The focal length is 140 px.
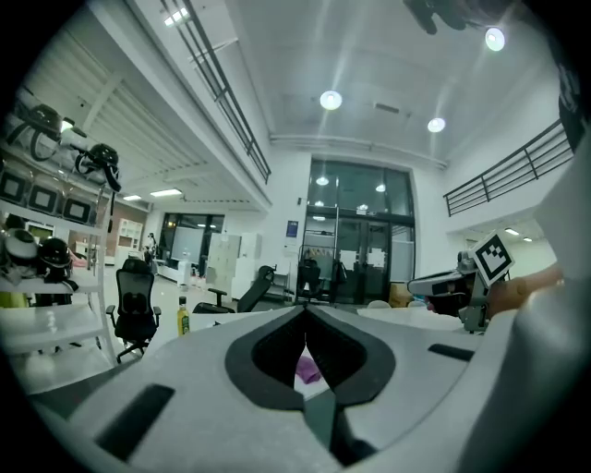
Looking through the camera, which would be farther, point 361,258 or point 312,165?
point 312,165

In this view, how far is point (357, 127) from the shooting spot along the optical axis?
3.248 m

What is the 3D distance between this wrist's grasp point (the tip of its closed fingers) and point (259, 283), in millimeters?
1628

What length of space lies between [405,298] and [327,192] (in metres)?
3.752

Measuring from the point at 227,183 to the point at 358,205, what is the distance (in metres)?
3.612

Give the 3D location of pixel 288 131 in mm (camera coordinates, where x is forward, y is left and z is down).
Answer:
(3717, 388, -3270)

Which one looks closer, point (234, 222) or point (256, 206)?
point (256, 206)

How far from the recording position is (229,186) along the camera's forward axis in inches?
115.96

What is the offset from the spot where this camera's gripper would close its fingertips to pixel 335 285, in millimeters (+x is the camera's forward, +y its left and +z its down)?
(3441, -910, 1245)

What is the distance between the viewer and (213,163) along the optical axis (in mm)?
1694

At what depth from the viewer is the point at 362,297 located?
3.545 meters

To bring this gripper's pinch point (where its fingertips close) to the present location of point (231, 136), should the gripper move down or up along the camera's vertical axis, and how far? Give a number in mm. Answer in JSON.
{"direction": "up", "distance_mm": 1490}

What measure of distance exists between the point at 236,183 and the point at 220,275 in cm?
233.9

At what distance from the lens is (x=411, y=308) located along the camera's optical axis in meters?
1.177

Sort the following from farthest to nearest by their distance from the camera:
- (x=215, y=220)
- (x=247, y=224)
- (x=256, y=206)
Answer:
(x=215, y=220)
(x=247, y=224)
(x=256, y=206)

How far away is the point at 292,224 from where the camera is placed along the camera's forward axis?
12.332 feet

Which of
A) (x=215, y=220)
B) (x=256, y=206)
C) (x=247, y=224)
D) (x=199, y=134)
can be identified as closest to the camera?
(x=199, y=134)

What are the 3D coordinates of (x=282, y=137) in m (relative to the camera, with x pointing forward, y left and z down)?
(3.747, 0.585, -3.082)

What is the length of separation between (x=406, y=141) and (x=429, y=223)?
2690 mm

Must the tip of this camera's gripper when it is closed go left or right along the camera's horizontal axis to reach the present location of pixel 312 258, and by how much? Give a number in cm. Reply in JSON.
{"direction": "right", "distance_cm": 29.5}

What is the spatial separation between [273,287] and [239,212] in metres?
2.347

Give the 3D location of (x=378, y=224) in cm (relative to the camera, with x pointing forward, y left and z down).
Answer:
(389.9, -231.8, -39.8)

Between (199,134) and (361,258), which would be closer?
(199,134)

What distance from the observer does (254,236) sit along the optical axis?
3441 mm

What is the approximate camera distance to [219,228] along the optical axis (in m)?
4.166

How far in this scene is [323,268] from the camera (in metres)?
3.666

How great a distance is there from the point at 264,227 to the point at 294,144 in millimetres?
2783
